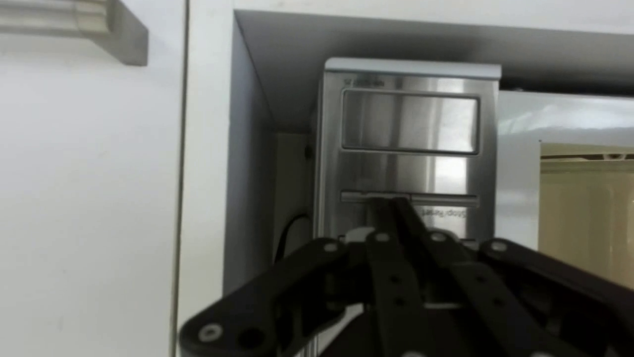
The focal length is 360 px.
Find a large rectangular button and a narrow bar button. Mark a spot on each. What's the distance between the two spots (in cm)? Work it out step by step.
Large rectangular button: pixel (410, 122), depth ≈ 17.5 cm
Narrow bar button: pixel (445, 200), depth ≈ 17.6 cm
Difference in the image plane ≈ 4.1 cm
Depth difference = 17.6 − 17.5 = 0.1 cm
Distance = √(difference in the image plane² + depth difference²) = √(4.1² + 0.1²) = 4.1 cm
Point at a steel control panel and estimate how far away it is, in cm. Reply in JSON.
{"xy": [386, 170], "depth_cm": 17.5}
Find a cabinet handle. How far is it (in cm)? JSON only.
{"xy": [54, 18], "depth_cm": 12.5}
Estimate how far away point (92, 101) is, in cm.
15.7
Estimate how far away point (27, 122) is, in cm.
15.5
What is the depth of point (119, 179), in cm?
15.8
